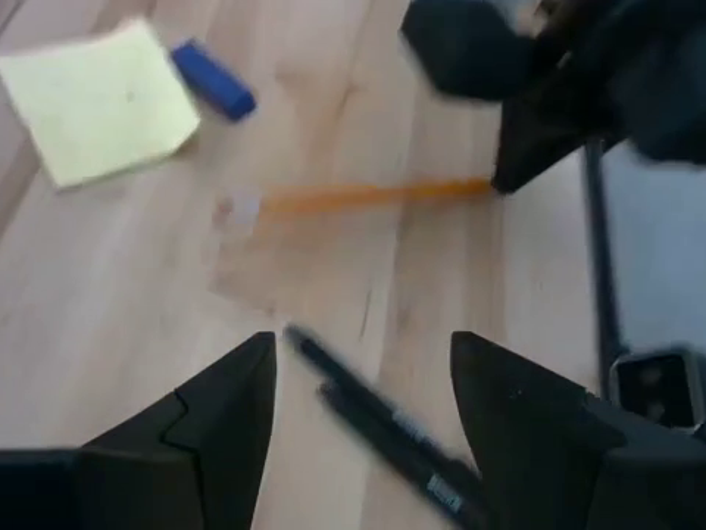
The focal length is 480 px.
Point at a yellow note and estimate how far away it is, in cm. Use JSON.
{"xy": [103, 105], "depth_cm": 23.3}
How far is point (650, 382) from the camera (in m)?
0.246
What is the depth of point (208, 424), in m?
0.064
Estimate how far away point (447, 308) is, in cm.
26.1
